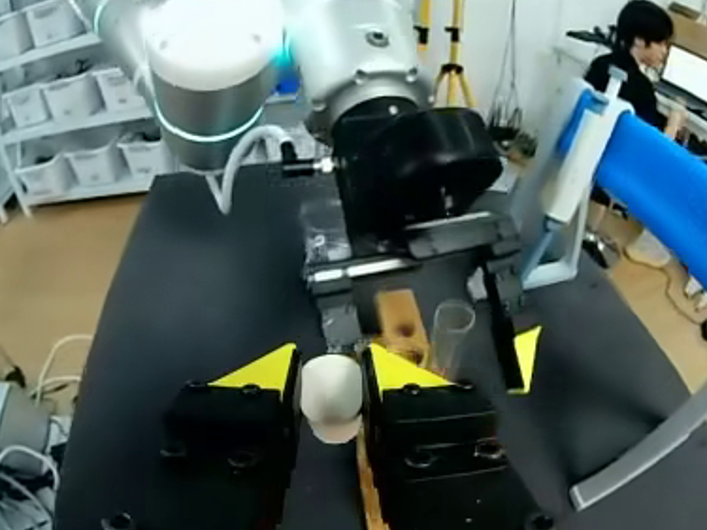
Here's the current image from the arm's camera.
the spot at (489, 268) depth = 23.8 cm
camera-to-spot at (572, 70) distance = 220.3 cm
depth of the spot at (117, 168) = 187.5 cm
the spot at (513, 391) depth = 22.7 cm
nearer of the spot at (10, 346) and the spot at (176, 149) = the spot at (176, 149)
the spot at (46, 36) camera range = 126.8 cm
